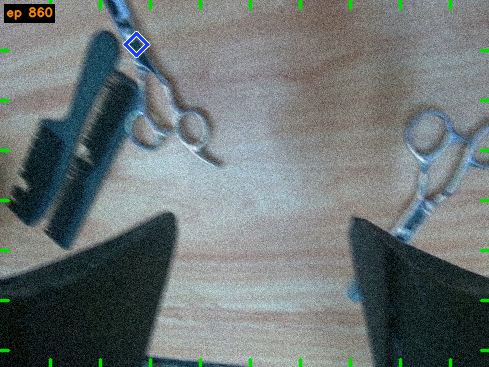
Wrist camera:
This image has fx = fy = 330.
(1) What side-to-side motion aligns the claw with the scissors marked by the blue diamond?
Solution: left 0.080 m
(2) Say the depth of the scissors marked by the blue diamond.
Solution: 0.201 m
